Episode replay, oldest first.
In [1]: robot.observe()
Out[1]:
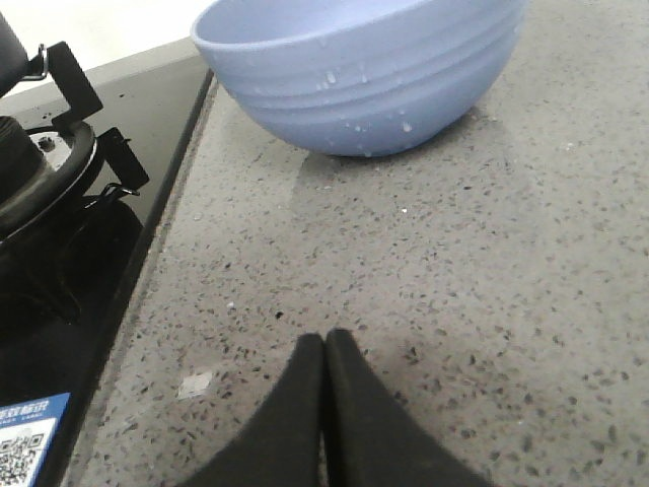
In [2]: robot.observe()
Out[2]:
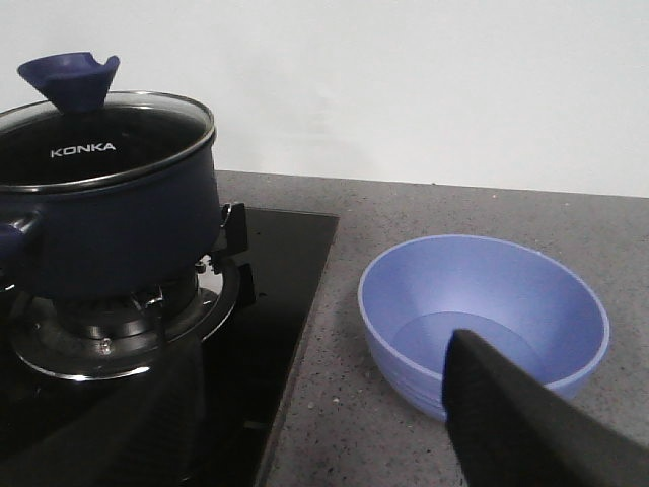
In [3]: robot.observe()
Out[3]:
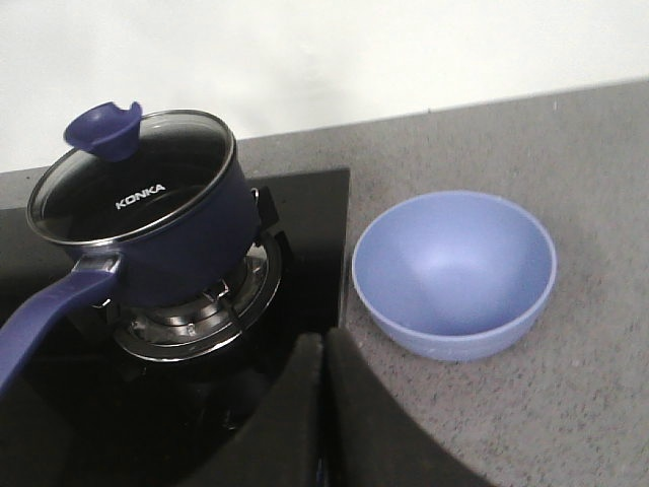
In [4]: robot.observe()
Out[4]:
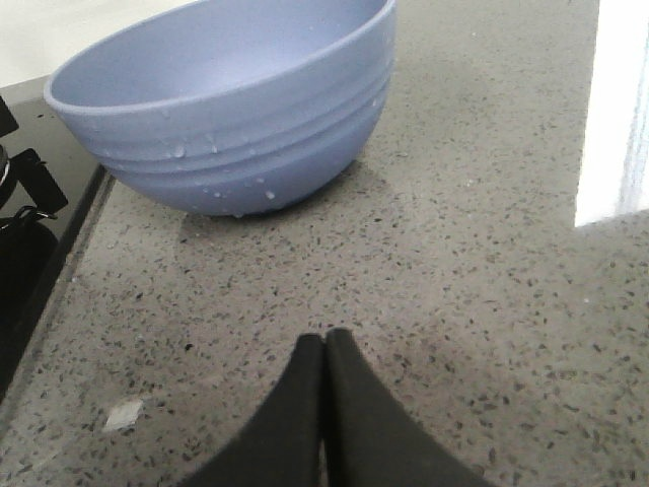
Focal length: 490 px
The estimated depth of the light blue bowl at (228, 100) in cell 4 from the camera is 15.4 centimeters.
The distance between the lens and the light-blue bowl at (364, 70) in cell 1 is 15.9 centimeters.
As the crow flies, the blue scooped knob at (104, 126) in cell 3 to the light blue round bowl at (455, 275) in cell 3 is 31.6 centimeters.
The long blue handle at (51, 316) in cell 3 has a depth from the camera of 30.1 centimeters.
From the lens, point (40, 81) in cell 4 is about 50.1 centimeters away.
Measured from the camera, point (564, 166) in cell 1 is 19.1 centimeters away.
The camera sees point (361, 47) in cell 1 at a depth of 15.3 centimeters.
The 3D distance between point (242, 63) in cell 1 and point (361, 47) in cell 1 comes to 4.8 centimeters.
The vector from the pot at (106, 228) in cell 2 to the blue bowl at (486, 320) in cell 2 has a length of 27.7 centimeters.
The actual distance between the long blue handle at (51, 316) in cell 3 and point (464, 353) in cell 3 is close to 26.5 centimeters.
